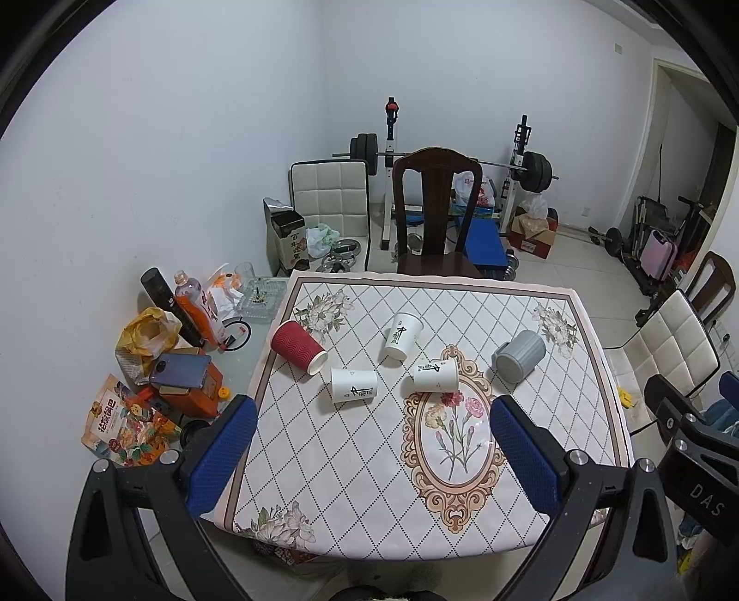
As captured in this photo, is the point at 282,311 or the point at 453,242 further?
the point at 453,242

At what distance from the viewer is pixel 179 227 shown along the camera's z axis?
2.022ft

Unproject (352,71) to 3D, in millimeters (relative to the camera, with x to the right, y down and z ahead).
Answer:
(-140, -1802, 1551)

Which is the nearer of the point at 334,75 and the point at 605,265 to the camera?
the point at 334,75

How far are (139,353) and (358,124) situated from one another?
2168 millimetres

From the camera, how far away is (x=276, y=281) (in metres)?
0.80

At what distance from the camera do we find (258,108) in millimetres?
866

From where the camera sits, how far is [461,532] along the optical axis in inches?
14.80

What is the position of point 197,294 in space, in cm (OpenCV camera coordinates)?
(-39.1, -4.3, 55.5)

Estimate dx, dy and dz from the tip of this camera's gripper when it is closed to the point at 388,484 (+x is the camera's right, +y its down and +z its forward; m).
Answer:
(0.033, 0.277, 0.320)

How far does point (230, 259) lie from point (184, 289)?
40.5cm

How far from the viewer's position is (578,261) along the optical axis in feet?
6.81

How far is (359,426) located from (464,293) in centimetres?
46.1

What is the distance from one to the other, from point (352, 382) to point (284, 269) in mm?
897

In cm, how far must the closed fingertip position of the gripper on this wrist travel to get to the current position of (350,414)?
45.3

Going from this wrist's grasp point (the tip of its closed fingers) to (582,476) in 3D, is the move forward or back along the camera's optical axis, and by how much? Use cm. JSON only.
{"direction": "back", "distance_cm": 7.3}

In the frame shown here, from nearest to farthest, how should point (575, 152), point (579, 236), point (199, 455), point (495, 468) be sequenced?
point (199, 455) → point (495, 468) → point (575, 152) → point (579, 236)

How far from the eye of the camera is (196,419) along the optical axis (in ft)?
1.72

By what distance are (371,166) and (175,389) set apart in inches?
72.58

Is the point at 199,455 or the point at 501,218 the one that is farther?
the point at 501,218

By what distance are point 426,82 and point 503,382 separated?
2136 mm

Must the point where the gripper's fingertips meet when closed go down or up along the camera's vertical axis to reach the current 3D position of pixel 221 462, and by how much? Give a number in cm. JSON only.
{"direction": "down", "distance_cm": 1.8}

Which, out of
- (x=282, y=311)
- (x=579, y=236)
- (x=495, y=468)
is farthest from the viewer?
(x=579, y=236)

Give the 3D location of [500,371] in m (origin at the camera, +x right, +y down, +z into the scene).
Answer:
(0.290, 0.129, 0.581)

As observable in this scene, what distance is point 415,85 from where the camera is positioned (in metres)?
1.61

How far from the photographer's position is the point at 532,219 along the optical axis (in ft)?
6.30

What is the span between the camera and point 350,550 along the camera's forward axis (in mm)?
365
